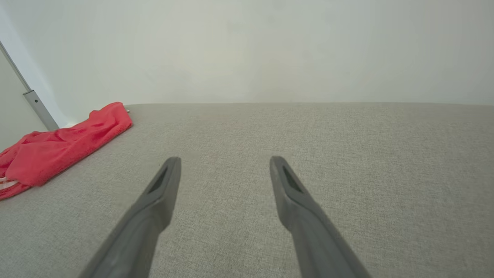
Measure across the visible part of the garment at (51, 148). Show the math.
True span: about 22.8 cm
Endpoints: (6, 177), (122, 104)
Apparent span = sqrt((122 - 6)^2 + (177 - 104)^2) = 137 px
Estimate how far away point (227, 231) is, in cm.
18.7
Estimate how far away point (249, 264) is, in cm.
16.3
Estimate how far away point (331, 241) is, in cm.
6.7
